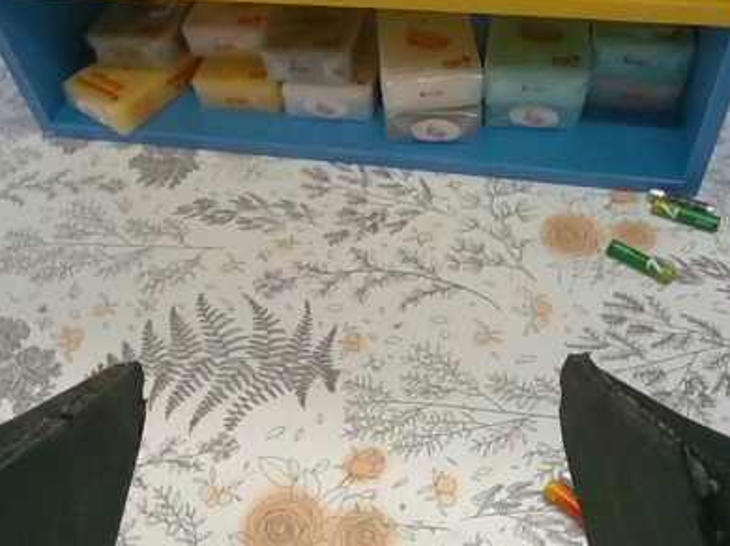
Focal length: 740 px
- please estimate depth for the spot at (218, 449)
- 41.3cm
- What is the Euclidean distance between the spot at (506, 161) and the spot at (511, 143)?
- 2.0cm
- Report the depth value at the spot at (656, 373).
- 42.1cm
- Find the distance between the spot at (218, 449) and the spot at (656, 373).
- 25.4cm
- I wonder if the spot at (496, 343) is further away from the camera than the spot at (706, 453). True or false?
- True
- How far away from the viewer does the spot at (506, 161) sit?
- 52.3cm
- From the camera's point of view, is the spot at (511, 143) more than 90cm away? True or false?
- False
